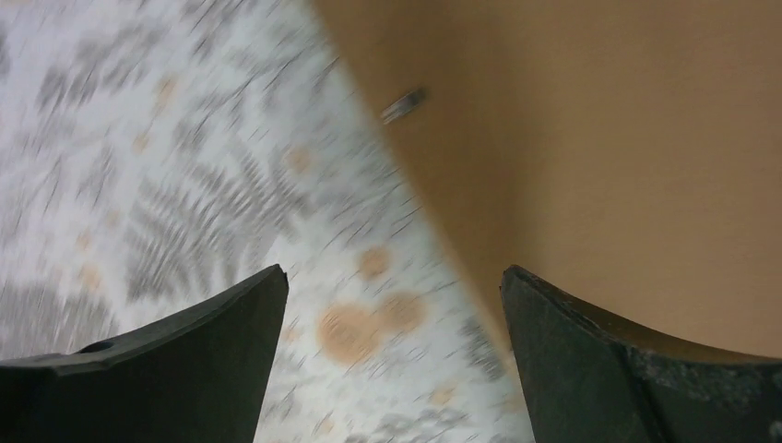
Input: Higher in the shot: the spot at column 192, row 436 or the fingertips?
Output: the fingertips
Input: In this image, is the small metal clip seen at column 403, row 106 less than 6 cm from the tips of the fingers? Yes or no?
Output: no
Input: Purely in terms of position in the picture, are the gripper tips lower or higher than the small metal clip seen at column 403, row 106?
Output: lower
